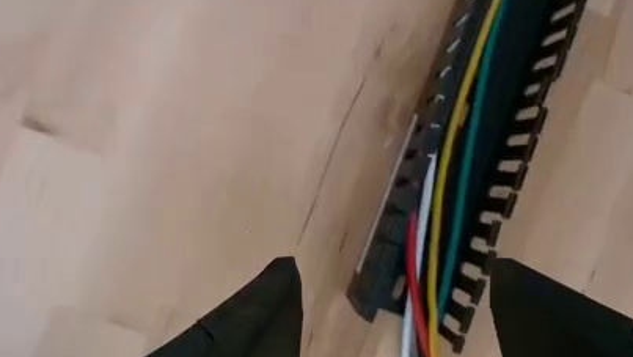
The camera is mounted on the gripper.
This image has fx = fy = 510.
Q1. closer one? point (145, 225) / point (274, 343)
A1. Point (274, 343).

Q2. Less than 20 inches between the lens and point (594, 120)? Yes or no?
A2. Yes.

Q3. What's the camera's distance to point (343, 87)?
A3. 10.5 inches.

